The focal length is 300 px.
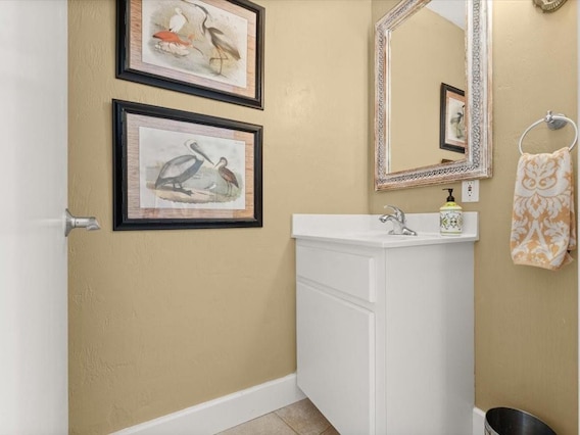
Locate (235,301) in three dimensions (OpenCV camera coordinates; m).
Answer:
(-0.26, 0.40, 1.44)

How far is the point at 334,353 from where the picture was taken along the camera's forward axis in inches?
48.9

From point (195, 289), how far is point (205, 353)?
0.30m

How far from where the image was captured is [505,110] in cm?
115

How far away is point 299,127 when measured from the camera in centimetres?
160

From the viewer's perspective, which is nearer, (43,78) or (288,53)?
(43,78)

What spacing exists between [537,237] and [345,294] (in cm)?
69

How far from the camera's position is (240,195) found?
56.3 inches

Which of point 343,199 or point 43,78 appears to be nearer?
point 43,78

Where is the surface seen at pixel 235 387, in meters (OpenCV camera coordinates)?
(-0.26, 0.81, 1.43)

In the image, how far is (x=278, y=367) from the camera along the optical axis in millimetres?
1547

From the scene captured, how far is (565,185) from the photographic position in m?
0.92

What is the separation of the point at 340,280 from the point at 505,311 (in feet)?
2.19

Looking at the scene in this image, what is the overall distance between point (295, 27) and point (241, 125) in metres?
0.65

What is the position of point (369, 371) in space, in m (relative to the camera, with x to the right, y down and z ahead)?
(0.28, 0.54, 1.05)

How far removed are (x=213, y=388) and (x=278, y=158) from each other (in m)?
1.13

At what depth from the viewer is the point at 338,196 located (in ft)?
5.62

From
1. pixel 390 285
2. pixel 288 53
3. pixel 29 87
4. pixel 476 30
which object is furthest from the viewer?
pixel 288 53

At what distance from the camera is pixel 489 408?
1205mm

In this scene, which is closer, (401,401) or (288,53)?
(401,401)

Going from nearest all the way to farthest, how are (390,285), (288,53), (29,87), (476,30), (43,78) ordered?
(29,87)
(43,78)
(390,285)
(476,30)
(288,53)

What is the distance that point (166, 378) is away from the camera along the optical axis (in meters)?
1.29

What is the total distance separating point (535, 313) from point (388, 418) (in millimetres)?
660
